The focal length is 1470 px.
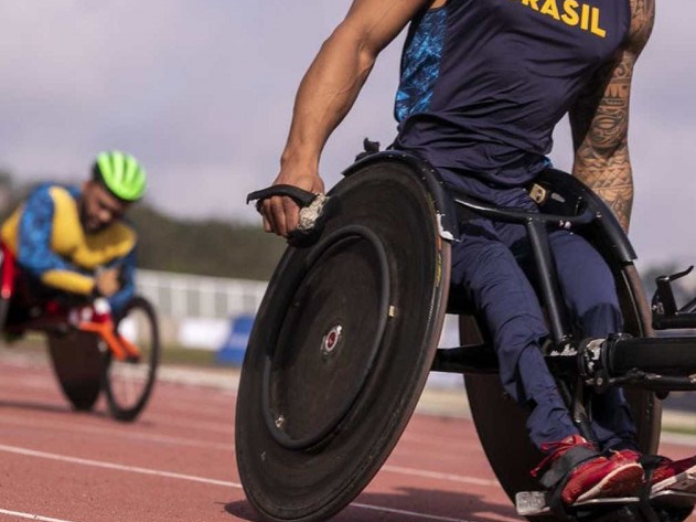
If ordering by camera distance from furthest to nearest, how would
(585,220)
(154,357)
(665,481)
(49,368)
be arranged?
(49,368) > (154,357) > (585,220) > (665,481)

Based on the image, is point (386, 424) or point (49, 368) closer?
point (386, 424)

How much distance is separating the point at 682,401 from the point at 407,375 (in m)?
14.8

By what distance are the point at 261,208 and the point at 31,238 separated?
275 inches

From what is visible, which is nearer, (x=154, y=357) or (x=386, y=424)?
(x=386, y=424)

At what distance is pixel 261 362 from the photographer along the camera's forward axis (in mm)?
5018

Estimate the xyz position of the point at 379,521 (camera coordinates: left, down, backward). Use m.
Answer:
(-0.12, 0.94, -5.34)

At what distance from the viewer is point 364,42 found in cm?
467

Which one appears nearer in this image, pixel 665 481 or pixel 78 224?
pixel 665 481

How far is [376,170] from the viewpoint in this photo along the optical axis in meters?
4.73

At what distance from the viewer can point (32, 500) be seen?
17.1 ft

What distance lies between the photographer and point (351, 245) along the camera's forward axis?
4763mm

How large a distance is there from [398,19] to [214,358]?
76.8 feet

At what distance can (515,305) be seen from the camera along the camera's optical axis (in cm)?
444

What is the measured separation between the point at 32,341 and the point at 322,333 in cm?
2488

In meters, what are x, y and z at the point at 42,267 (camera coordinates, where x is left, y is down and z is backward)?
(2.36, 0.05, -11.30)

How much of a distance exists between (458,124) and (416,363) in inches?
35.2

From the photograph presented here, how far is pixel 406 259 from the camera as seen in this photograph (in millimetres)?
4481

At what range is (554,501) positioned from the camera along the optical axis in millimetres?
4129

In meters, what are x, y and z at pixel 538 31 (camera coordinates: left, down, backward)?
(-0.60, -0.72, -4.63)

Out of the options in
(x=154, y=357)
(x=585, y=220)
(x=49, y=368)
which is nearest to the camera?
(x=585, y=220)

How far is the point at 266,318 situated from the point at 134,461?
257cm

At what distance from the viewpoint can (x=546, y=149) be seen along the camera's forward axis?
16.1 feet
